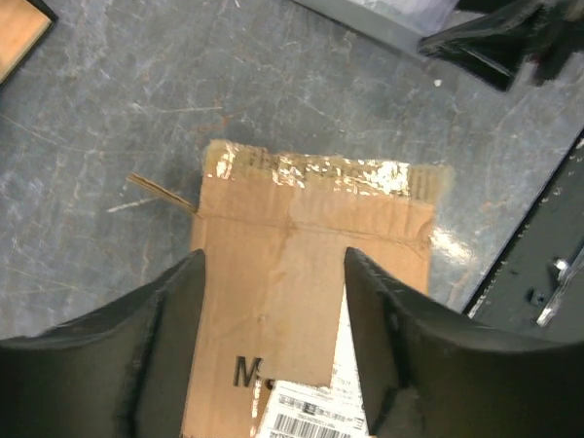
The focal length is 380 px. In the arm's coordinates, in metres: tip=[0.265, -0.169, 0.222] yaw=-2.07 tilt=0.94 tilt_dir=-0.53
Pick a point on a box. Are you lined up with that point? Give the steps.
Box: at (277, 218)
Spot straight below the gripper: (270, 247)
Offset right in the image ≈ 0.006 m
Offset up in the image ≈ 0.019 m
Image right, in the arm's axes = (cos(yaw), sin(yaw)) = (cos(-2.07), sin(-2.07)) = (-0.479, -0.878)
Image up, in the arm's axes = (-sin(yaw), cos(yaw)) = (0.878, -0.479)
Move = offset right * image right + offset up * image up = 0.006 * (-0.479, -0.878) + 0.019 * (0.878, -0.479) = (0.014, -0.014) m
Goal = tip + move = (0.265, -0.169) + (0.014, -0.014) = (0.279, -0.183) m
Length of the move = sqrt(0.014^2 + (-0.014)^2) = 0.01980 m
Lined up (within 0.02 m)? 0.01980 < 0.02, so yes
